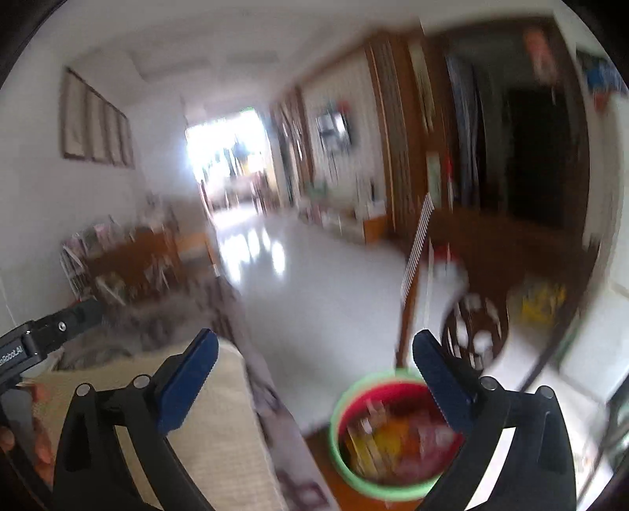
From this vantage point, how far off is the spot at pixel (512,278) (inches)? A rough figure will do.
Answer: About 13 in.
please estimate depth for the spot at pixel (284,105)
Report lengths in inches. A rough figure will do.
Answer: 153 in, roughly.
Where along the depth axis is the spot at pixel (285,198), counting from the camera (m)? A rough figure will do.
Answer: About 4.97 m.
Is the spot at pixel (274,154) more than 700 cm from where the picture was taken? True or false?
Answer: false
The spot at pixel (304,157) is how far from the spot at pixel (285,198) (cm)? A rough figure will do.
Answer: That's roughly 127 cm.
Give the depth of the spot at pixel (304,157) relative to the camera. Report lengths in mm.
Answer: 3870 mm.
